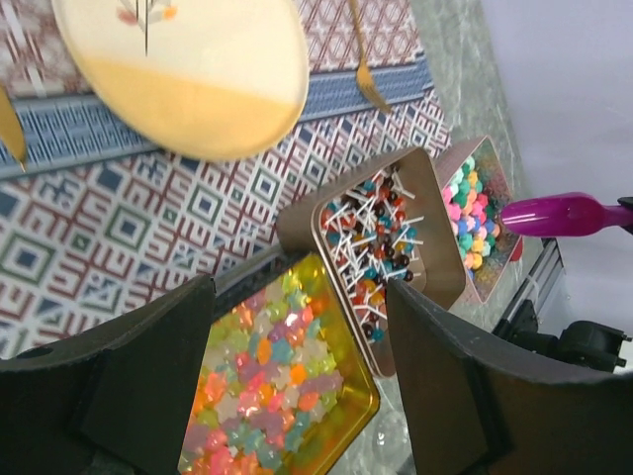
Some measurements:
Q: Could you tell me how far apart the spot at column 336, row 141 and the spot at column 321, row 47 really are?
A: ~9.7 cm
Q: camera-to-spot at column 418, row 274 minus camera-to-spot at column 336, row 141?
A: ~8.0 cm
Q: please estimate depth for the spot at column 321, row 47
A: ~39.9 cm
Q: Could you estimate how far the spot at column 420, row 348 is from the camera?
A: ~10.3 cm
Q: please estimate depth for the spot at column 105, row 423
A: ~7.4 cm
